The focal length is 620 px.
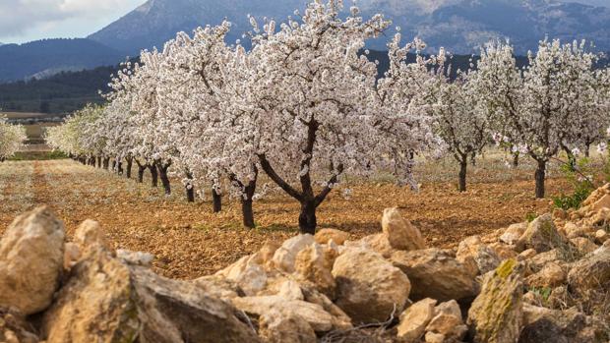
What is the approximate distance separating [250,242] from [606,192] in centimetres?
1059

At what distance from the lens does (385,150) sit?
1975 cm

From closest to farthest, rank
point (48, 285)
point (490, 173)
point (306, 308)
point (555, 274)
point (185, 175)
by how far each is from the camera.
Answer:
point (48, 285)
point (306, 308)
point (555, 274)
point (185, 175)
point (490, 173)

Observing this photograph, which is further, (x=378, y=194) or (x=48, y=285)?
(x=378, y=194)

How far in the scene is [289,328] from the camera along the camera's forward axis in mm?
6168

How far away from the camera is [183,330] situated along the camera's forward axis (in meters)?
5.65

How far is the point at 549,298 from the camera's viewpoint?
30.4 feet

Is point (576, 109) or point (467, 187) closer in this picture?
point (576, 109)

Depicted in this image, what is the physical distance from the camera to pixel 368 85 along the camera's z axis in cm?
2052

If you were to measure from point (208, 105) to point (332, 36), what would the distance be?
4794 millimetres

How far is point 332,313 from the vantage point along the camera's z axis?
23.2ft

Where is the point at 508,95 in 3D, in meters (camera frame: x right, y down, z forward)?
(10.51, -3.92, 31.95)

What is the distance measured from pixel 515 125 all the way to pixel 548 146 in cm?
366

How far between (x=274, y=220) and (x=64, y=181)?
1716 inches

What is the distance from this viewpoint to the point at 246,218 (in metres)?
24.3

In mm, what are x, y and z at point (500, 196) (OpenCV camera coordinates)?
(10180, 1282, 32188)

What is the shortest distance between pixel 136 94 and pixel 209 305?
31225 millimetres

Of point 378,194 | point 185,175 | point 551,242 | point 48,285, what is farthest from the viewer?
point 378,194

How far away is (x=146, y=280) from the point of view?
578 cm

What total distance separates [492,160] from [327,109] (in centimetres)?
5450

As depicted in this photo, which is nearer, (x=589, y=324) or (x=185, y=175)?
(x=589, y=324)

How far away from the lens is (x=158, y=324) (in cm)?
525

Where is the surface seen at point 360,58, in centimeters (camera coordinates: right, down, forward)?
(188, -383, 2089)
